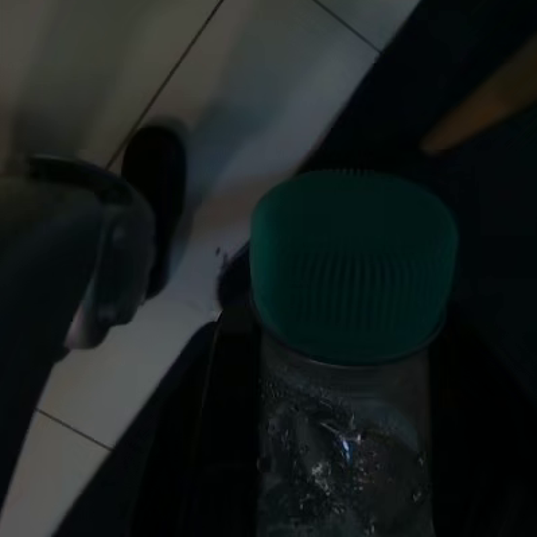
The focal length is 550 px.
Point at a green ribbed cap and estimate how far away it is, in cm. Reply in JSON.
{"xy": [351, 251], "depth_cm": 7.7}
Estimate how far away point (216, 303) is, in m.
0.611
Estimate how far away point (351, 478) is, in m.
0.082
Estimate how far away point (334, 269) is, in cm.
7.6
